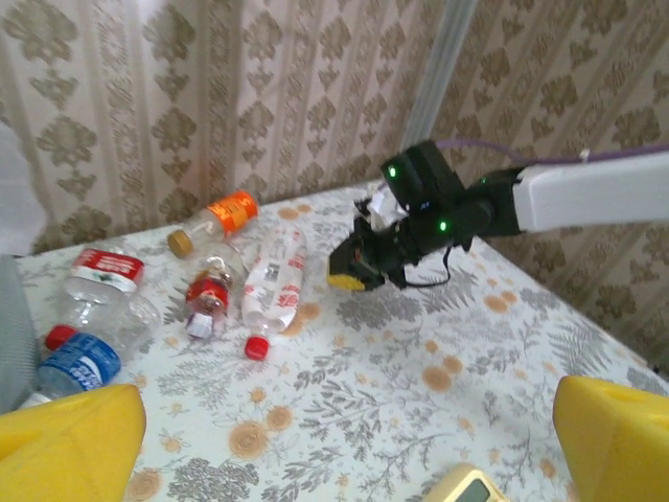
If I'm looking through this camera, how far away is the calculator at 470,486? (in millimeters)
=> 428 mm
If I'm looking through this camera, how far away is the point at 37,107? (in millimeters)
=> 489 mm
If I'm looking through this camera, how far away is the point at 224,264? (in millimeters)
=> 585 mm
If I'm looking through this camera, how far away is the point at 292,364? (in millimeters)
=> 527 mm
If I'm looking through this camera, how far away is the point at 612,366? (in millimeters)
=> 639 mm
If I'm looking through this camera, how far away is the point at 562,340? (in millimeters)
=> 663 mm
